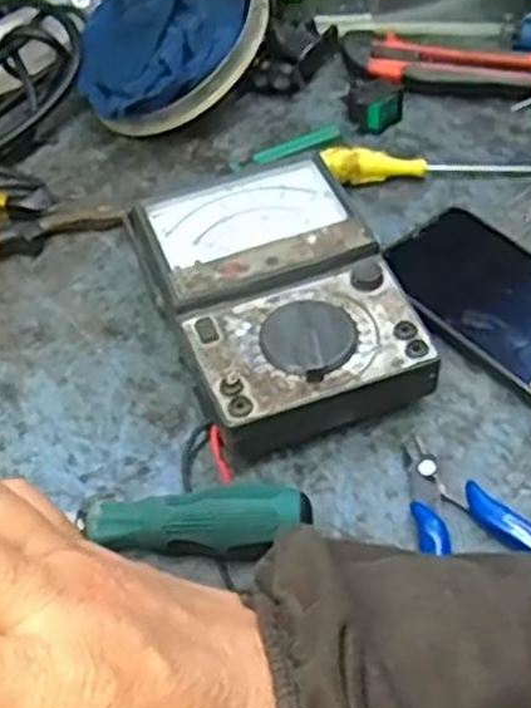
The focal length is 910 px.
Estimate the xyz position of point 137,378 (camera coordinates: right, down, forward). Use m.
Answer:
(-0.069, 0.013, 0.485)

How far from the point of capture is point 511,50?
24.33 inches

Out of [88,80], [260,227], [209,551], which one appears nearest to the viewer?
[209,551]

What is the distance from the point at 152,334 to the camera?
502 mm

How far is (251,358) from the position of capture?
1.429 ft

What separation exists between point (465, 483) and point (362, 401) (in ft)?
0.202

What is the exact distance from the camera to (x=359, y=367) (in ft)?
1.401

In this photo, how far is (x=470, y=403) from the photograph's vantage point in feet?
1.506

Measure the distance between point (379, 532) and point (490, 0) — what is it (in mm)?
437

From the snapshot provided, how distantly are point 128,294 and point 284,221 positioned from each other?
0.328 ft

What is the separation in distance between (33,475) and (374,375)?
0.177 metres

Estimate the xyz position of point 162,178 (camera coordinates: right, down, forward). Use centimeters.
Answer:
(-6.7, -11.3, 58.9)

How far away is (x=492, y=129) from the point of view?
1.981 feet

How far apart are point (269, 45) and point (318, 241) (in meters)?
0.221

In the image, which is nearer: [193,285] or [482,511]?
[482,511]

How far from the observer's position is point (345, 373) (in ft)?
1.393

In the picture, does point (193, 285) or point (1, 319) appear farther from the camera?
point (1, 319)

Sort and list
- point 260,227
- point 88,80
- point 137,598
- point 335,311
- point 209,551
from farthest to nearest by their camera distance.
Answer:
point 88,80 → point 260,227 → point 335,311 → point 209,551 → point 137,598

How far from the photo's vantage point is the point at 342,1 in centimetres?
66.5

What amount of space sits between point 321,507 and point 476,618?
14.4 centimetres

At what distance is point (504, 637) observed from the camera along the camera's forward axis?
11.10 inches

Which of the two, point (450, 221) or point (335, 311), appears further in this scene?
point (450, 221)

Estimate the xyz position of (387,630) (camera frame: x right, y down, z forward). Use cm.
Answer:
(3.8, 8.6, 28.0)
